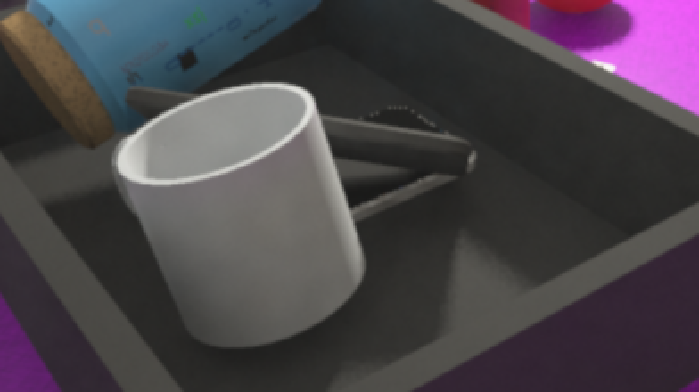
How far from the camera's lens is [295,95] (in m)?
0.451

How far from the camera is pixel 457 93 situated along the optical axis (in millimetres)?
592

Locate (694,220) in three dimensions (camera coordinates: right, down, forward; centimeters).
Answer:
(12.7, 1.0, 38.6)

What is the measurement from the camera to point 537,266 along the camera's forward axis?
1.608 ft

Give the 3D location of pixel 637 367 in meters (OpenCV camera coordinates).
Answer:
(0.107, 0.064, 0.394)

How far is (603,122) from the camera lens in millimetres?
488

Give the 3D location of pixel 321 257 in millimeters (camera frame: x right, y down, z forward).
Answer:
(-10, 24, 434)

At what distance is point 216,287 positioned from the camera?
42.8cm

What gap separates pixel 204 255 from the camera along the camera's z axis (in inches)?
16.55

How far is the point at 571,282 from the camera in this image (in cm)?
36.4

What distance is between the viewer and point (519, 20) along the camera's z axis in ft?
2.108

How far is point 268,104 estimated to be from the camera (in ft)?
1.530
